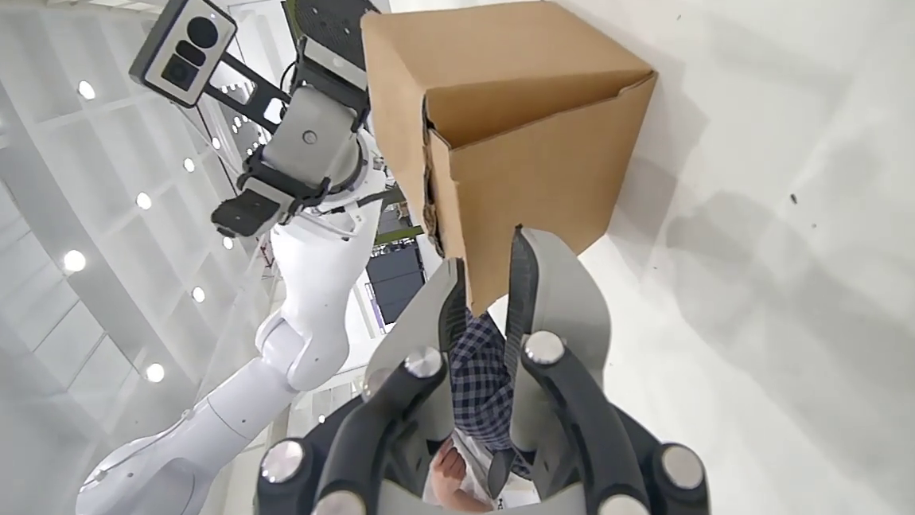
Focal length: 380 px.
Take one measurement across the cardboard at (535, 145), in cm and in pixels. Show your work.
Physical size ≈ 10.7 cm
Endpoints: (454, 10), (594, 241)
Size in the image = √((594 − 454)² + (241 − 10)²) = 270 px
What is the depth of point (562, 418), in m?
0.073
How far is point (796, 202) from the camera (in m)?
0.085
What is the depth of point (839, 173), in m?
0.074
